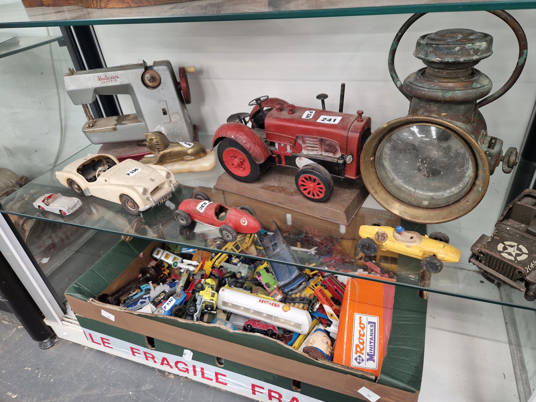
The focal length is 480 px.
[request] Estimate the distance that separates the brass carriage lamp located at (x=439, y=130) and the point at (x=35, y=303).
[A] 52.6 cm
[B] 88.7 cm
[C] 31.2 cm
[D] 149.5 cm
[reply] [B]
[request] Estimate the distance that separates the lamp glass lens located at (x=425, y=165) and the brass lion figurine located at (x=171, y=149).
[A] 46.8 cm
[B] 67.2 cm
[reply] [A]
[request] Estimate the distance that separates the sewing machine handwheel located at (x=184, y=85) and the point at (x=411, y=167).
[A] 44.7 cm
[B] 29.0 cm
[C] 18.8 cm
[reply] [A]
[request] Estimate the distance that separates the point at (x=197, y=38) and the point at (x=312, y=82).
[A] 23.5 cm
[B] 5.8 cm
[C] 11.7 cm
[reply] [A]
[request] How far is the brass lion figurine from where the picture was taken?
[A] 148.7 cm
[B] 90.5 cm
[reply] [B]
[request] i need the depth for the brass carriage lamp
[A] 455.9 cm
[B] 235.2 cm
[C] 121.4 cm
[D] 62.6 cm
[reply] [D]
[request] Compare the depth of the lamp glass lens and the sewing machine handwheel. Which is farther?
[A] the lamp glass lens
[B] the sewing machine handwheel
[reply] [B]
